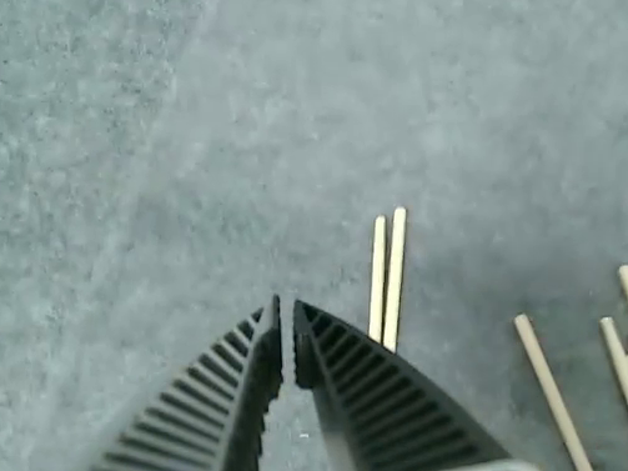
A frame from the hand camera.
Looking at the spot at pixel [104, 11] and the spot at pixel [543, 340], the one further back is the spot at pixel [104, 11].
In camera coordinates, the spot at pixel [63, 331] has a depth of 26 cm.
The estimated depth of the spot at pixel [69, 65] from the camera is 29 cm.
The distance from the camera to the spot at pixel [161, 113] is 29 cm.
